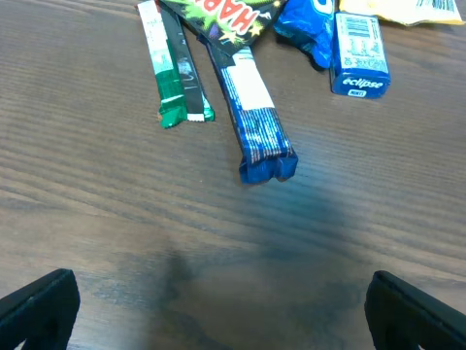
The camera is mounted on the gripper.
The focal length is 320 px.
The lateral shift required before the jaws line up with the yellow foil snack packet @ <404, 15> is one hundred sixty-four millimetres to the right.
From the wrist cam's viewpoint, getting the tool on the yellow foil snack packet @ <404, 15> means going up.
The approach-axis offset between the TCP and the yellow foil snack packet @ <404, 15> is two hundred forty-two millimetres.
